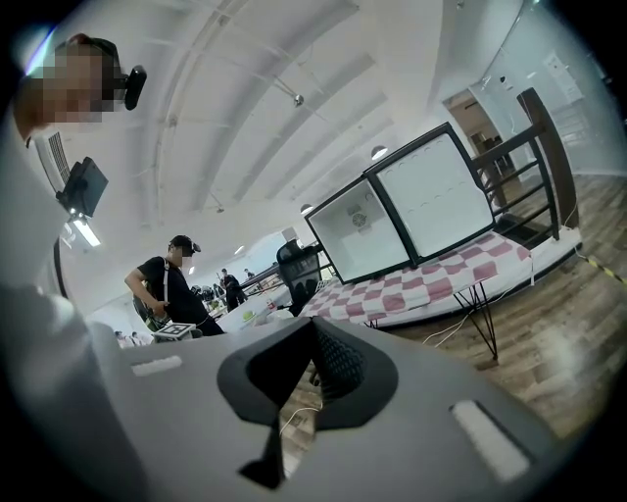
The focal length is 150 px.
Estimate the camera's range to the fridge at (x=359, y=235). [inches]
38 inches
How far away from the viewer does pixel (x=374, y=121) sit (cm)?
352 centimeters
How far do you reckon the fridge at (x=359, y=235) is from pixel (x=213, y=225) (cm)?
461 centimeters
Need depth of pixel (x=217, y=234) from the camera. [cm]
406 centimeters
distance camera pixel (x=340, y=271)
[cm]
89 centimeters
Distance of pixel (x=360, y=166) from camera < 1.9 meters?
no
